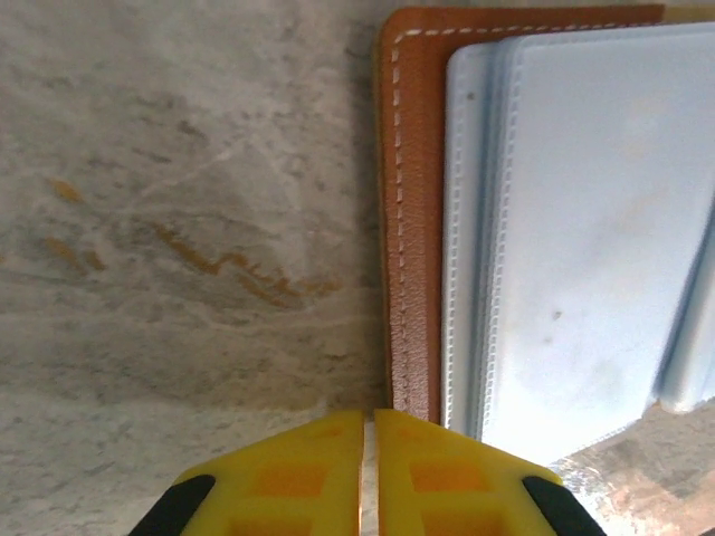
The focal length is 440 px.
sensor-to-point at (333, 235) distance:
7.8 cm
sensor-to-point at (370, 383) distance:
9.5 cm
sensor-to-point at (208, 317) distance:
7.7 cm
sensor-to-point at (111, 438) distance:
8.0 cm
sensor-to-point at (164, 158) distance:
6.4 cm
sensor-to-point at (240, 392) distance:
8.5 cm
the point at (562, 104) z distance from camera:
7.0 cm
